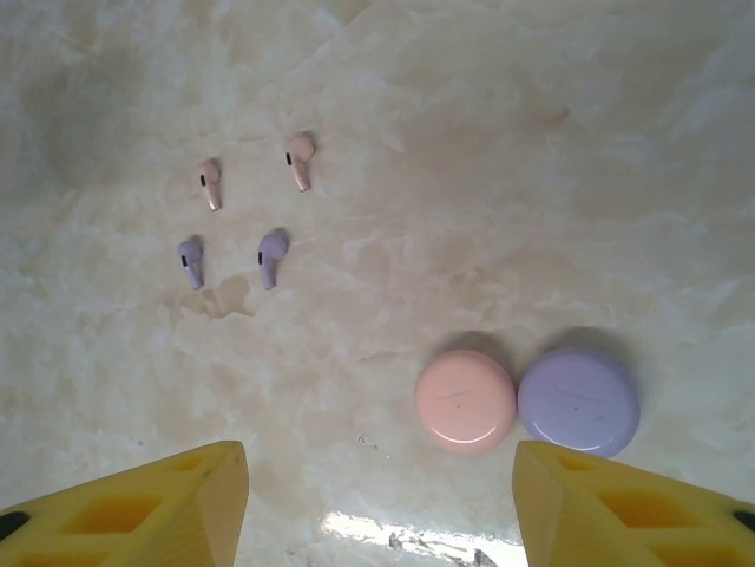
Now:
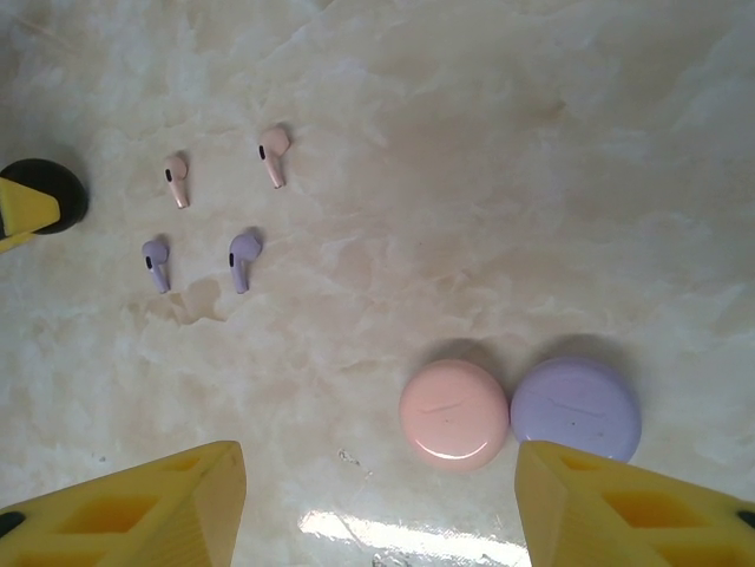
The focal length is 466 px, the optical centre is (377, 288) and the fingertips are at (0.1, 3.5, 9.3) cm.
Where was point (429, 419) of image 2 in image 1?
[442, 405]
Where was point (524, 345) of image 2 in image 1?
[531, 337]
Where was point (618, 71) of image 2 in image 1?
[621, 80]
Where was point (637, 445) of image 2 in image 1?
[636, 429]
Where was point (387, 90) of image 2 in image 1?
[405, 100]
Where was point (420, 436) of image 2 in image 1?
[434, 421]
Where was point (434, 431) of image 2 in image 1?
[447, 416]
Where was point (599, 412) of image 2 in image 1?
[601, 399]
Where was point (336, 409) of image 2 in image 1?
[356, 397]
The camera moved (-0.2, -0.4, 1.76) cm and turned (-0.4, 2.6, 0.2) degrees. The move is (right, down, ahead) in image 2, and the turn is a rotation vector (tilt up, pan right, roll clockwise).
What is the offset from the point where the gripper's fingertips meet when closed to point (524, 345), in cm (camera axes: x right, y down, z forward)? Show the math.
In image 1: (531, 337)
Lens distortion: small
Corrected for the turn = (531, 337) rotated by (0.4, -2.6, -0.2) degrees = (508, 333)
Shift in x = 508 - 524 = -16 px
Pixels from centre = 508 - 377 = 131 px
Depth = (focal length * move right - pixels from centre * move ahead) / shift = (466 * (-0.2) - 131 * 1.76) / (-16) = (-93.2 - 230.56) / (-16) = -323.76 / (-16) = 20.2 cm
Right of the camera = (x - centre x) * depth / focal length = (524 - 377) * 20.2 / 466 = 6.4 cm
Down from the camera = (y - centre y) * depth / focal length = (345 - 288) * 20.2 / 466 = 2.5 cm
From the fingertips = (right, down, depth) - fingertips = (6.4, 2.5, 20.2) - (0.1, 3.5, 9.3) = (6.3, -1.0, 10.9) cm
Would the fingertips close on that exact spot? no
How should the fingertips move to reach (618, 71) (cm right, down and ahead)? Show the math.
In image 1: (621, 80)
Lens distortion: small
Corrected for the turn = (621, 80) rotated by (0.4, -2.6, -0.2) degrees = (595, 80)
Shift in x = 595 - 618 = -23 px
Pixels from centre = 595 - 377 = 218 px
Depth = (focal length * move right - pixels from centre * move ahead) / shift = (466 * (-0.2) - 218 * 1.76) / (-23) = (-93.2 - 383.68) / (-23) = -476.88 / (-23) = 20.7 cm
Right of the camera: about 10.9 cm
Down from the camera: about -9.8 cm
From the fingertips = (right, down, depth) - fingertips = (10.9, -9.8, 20.7) - (0.1, 3.5, 9.3) = (10.8, -13.3, 11.4) cm
Would the fingertips close on that exact spot? no
